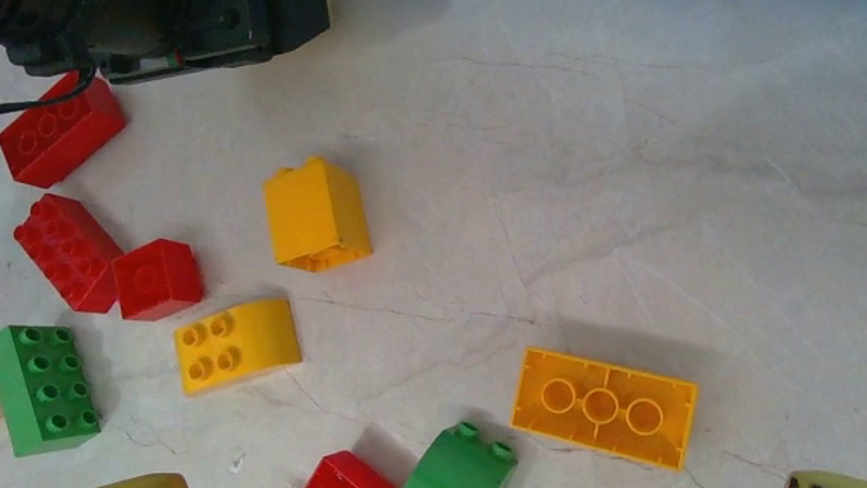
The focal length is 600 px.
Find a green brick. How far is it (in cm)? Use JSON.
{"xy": [46, 392], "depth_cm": 29.2}
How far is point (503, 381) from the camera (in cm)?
25.2
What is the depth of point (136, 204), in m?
0.321
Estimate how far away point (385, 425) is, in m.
0.265
